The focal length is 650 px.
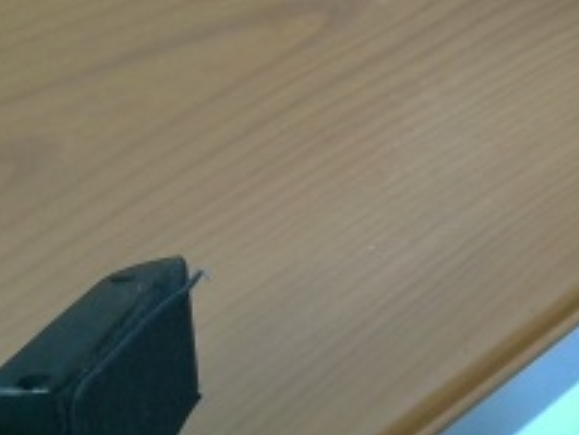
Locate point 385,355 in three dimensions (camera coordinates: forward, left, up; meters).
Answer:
(0.145, -0.022, -0.031)

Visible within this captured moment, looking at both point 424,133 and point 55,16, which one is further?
point 55,16

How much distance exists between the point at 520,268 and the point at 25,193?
0.128 m

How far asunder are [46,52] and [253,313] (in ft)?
0.358

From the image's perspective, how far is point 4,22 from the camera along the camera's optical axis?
0.216m

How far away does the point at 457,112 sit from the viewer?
18.3 centimetres

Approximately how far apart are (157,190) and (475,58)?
10.0cm

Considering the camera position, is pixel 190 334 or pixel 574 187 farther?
pixel 574 187

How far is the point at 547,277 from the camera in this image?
15.2 cm

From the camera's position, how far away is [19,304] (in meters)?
0.161

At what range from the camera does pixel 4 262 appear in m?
0.167

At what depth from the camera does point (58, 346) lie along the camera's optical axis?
7.4 cm

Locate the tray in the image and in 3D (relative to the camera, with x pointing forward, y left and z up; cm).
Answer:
(193, 97), at (19.3, 2.6, 3.4)

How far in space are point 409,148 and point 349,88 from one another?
2.8cm

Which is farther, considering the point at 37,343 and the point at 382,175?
the point at 382,175

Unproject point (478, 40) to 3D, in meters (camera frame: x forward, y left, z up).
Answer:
(0.198, -0.058, 0.054)

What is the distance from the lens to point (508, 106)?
183mm

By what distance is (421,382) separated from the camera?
0.140 m
